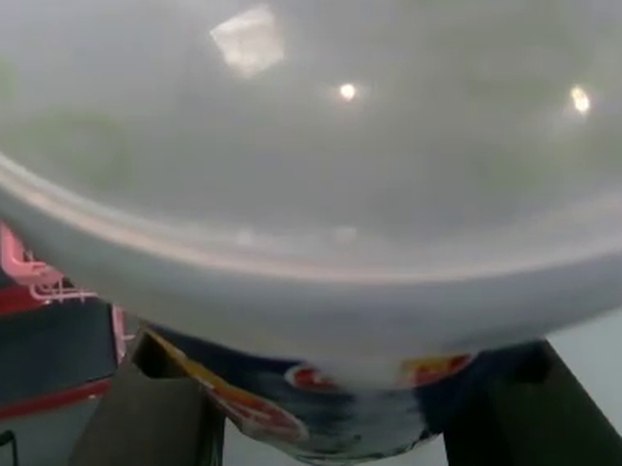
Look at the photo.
Q: How much distance separates the camera from the spot at (15,399)?
A: I'd estimate 100.2 cm.
Q: Which of the spot at (4,291) and the spot at (54,437) is at the front, depth-wise?
A: The spot at (4,291) sits closer.
Q: What's the distance to the spot at (67,388) from the camera position?
A: Estimated at 102.5 cm.
